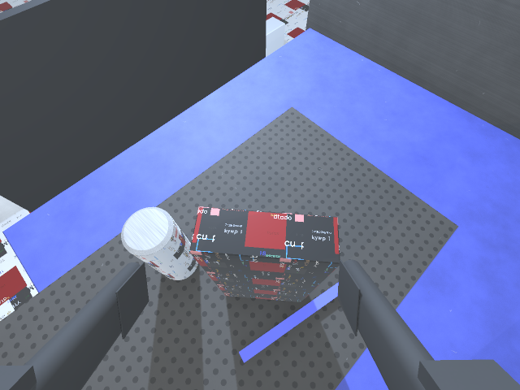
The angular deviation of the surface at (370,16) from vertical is 0 degrees.
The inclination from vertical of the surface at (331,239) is 90 degrees.
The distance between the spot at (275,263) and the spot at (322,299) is 199 millimetres.
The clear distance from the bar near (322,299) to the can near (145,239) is 117 millimetres.
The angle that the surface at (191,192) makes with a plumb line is 90 degrees.
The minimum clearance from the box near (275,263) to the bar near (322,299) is 7 millimetres.
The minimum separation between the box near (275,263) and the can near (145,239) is 45 millimetres.
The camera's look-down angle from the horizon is 62 degrees.
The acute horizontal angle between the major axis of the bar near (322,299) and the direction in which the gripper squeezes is 31 degrees.
